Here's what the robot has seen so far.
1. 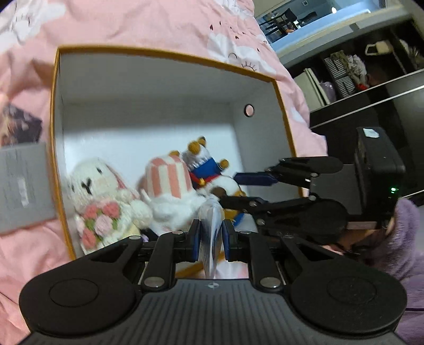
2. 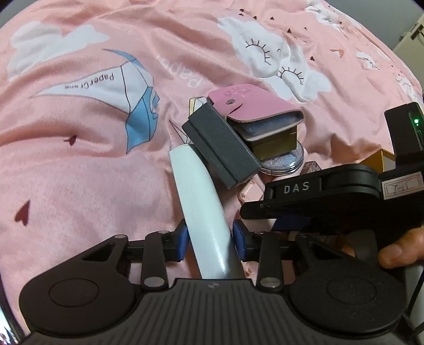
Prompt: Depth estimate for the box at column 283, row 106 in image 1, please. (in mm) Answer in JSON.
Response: {"estimate_mm": 268}

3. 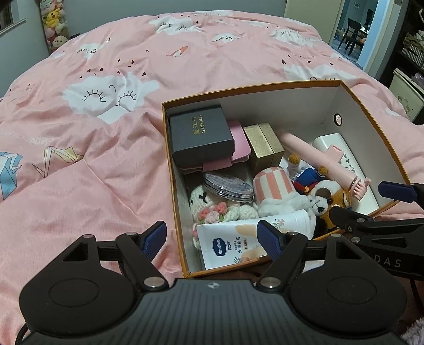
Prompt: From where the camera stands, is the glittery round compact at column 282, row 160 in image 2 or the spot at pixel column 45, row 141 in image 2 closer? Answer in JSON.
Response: {"estimate": "spot at pixel column 45, row 141 in image 2"}

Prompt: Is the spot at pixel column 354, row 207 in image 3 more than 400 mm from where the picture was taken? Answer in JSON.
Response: {"estimate": false}

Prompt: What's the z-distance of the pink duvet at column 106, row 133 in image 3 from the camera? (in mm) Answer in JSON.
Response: {"estimate_mm": 309}

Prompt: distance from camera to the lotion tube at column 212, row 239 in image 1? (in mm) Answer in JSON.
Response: {"estimate_mm": 123}

